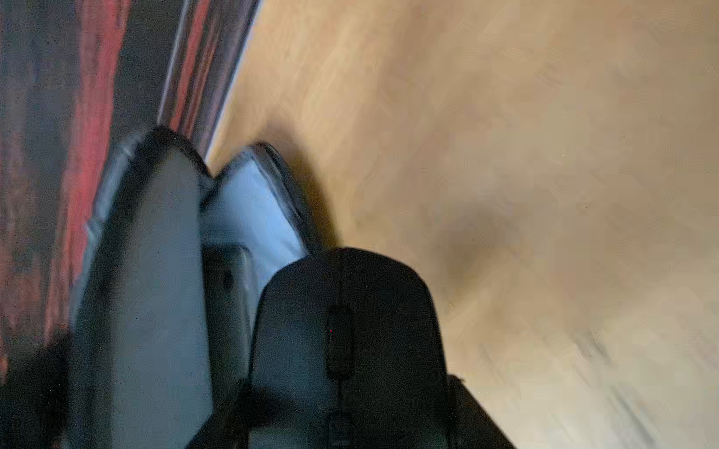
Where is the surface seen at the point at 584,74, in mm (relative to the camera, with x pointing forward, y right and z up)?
(117, 82, 51)

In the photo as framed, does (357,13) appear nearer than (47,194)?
Yes

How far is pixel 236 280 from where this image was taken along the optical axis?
213 millimetres

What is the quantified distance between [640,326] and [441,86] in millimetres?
116

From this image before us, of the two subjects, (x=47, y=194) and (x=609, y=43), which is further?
(x=47, y=194)

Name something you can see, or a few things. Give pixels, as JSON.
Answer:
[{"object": "mouse", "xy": [348, 351]}]

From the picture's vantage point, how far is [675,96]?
4.08 inches

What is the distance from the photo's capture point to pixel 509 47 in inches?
5.16

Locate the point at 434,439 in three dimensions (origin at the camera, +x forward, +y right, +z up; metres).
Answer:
(0.069, 0.017, -0.046)

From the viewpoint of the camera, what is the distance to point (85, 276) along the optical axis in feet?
0.409

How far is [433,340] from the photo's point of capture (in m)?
0.078

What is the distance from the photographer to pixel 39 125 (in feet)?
0.722

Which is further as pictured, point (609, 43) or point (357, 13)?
point (357, 13)

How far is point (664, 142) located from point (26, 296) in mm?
537

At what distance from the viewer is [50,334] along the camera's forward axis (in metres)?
0.369

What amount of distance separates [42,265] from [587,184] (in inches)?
18.71

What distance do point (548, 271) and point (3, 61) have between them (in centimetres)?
35.0

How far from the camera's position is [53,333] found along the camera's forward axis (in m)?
0.370
